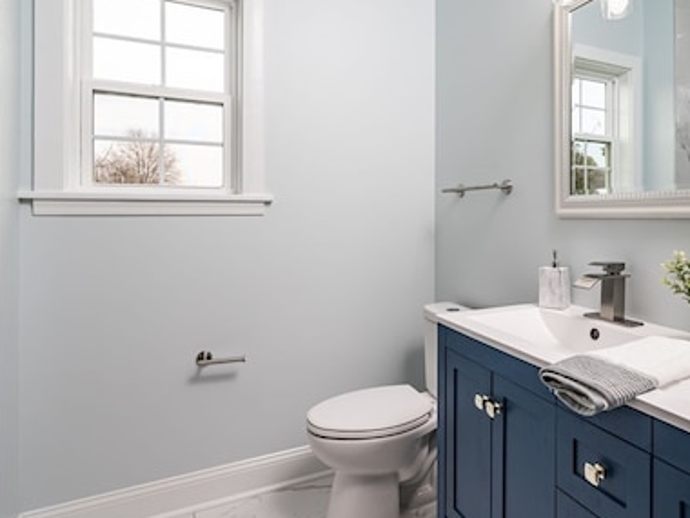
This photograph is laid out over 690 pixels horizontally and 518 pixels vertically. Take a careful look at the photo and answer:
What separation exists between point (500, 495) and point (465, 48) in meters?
1.70

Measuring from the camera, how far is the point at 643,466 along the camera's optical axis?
69cm

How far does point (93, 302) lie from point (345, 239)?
3.16 ft

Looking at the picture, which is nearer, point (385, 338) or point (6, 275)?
point (6, 275)

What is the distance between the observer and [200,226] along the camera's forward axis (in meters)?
1.99

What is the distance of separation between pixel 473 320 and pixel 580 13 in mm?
1003

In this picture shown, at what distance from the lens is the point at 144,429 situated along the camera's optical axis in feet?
6.60

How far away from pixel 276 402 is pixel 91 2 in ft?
5.72

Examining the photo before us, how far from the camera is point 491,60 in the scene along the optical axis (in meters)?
1.75

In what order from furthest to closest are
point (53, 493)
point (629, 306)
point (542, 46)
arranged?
point (53, 493), point (542, 46), point (629, 306)

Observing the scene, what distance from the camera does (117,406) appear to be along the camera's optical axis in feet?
6.49

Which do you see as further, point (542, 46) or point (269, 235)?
point (269, 235)

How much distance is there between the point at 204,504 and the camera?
208cm

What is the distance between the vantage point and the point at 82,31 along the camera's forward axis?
1.91 meters

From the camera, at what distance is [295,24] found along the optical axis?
6.56ft

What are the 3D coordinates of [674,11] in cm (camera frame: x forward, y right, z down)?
(100, 83, -62)

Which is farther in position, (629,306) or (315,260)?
(315,260)

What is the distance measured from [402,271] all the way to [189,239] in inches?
36.5

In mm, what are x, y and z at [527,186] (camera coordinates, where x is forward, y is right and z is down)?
(1601, 675, -267)

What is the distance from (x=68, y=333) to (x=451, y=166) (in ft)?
5.29

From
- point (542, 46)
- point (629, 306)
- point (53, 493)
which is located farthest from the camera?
point (53, 493)

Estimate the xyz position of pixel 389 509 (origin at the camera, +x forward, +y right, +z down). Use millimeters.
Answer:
(1756, 182, 881)

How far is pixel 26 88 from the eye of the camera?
1.77m
